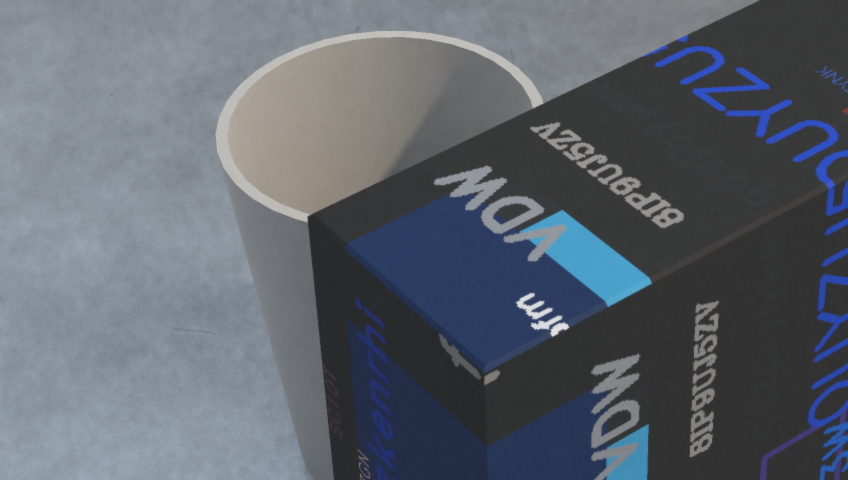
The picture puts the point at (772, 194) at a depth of 404 millimeters.
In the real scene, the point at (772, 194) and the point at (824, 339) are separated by 41 millimeters, point to point.
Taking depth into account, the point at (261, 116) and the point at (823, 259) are 217 millimeters apart.
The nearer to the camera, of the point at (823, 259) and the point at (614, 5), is the point at (823, 259).
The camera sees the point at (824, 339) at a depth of 430 millimeters.
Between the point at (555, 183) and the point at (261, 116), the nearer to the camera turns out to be the point at (555, 183).
